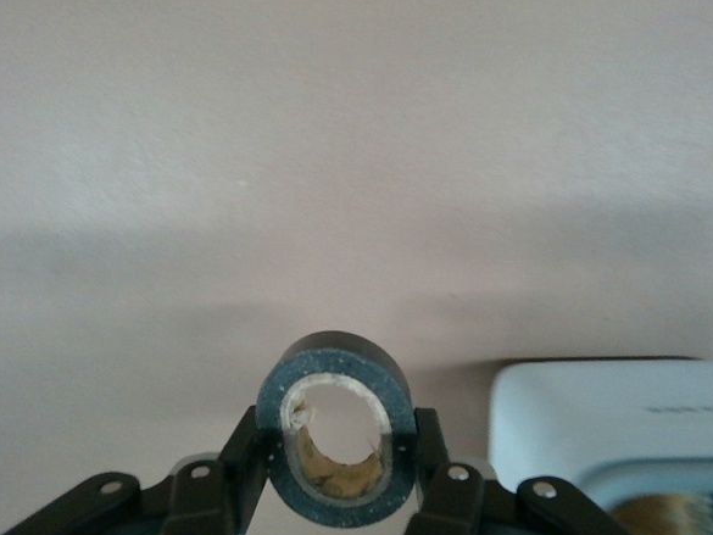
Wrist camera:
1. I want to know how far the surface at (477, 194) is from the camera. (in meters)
Close to 0.252 m.
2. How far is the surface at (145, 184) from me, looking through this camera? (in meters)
I'd say 0.257 m.
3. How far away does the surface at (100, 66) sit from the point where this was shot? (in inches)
I'd say 9.7 in.
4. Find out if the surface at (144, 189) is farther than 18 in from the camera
No
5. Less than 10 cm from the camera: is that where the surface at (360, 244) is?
No
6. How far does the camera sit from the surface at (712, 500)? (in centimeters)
Roughly 17.1 cm from the viewpoint.
